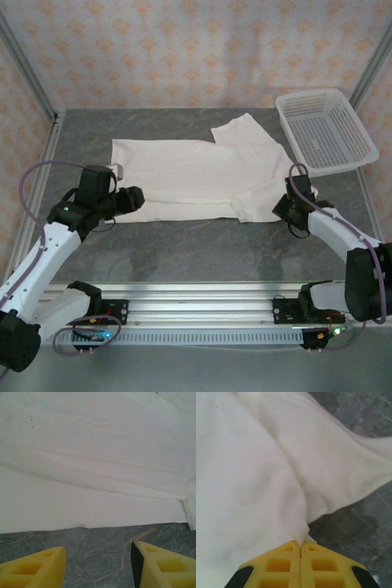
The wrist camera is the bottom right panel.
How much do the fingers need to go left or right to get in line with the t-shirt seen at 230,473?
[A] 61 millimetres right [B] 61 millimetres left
B
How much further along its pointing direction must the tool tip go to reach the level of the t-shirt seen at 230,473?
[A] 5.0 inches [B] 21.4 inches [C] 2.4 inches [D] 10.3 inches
C
